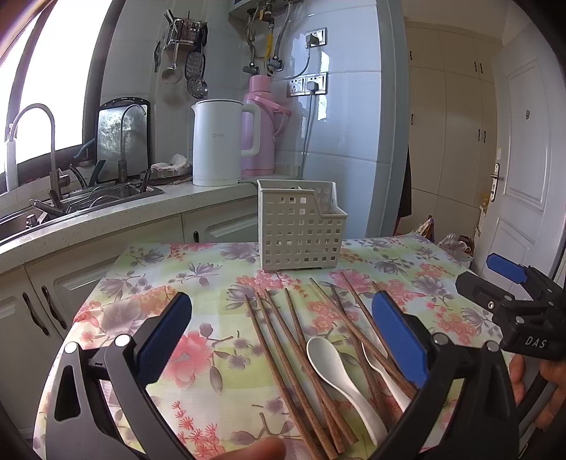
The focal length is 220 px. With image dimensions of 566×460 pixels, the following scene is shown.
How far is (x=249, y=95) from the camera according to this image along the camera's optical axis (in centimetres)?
67.5

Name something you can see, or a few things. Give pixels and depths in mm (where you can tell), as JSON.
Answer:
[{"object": "pink thermos", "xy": [267, 141], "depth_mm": 752}, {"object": "white door", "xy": [524, 170]}, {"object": "counter", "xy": [105, 219], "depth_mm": 346}, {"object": "white kettle", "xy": [219, 141], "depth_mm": 545}, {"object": "sink", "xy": [88, 197]}, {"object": "floral tablecloth", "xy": [197, 282], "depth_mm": 328}]

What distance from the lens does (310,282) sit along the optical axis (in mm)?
361

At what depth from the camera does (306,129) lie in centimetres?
73.5

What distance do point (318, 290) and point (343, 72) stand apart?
69.4 cm

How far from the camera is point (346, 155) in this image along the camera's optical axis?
0.667 metres

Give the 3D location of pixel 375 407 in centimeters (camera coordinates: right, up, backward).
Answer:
(9.4, -17.4, -15.1)

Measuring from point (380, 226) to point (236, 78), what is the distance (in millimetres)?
949

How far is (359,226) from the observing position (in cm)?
71.0

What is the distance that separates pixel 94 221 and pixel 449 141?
103.99 inches

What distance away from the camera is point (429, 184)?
1889mm

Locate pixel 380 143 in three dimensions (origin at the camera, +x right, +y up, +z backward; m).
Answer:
(0.307, 0.279, -0.593)

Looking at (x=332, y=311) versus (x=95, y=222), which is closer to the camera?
(x=332, y=311)

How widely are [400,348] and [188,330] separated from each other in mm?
253

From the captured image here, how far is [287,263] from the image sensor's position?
0.381 m

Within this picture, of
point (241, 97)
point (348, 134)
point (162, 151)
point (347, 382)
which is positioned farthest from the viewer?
point (241, 97)

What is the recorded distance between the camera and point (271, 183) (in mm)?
392

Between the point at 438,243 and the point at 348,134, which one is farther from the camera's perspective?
the point at 438,243
